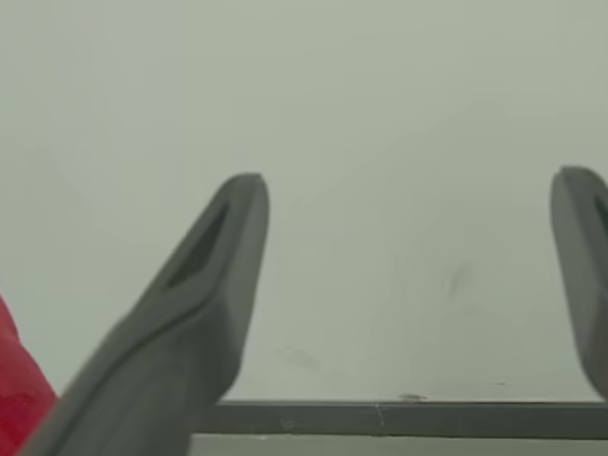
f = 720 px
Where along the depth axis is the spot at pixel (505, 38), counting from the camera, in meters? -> 0.433 meters
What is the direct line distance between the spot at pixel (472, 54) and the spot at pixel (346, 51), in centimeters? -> 8.4 centimeters
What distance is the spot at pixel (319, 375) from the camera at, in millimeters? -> 690 millimeters
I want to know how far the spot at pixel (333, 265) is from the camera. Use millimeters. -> 597 millimeters
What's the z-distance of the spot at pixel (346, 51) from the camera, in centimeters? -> 47.2 centimeters
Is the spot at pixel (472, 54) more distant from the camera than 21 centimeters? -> Yes
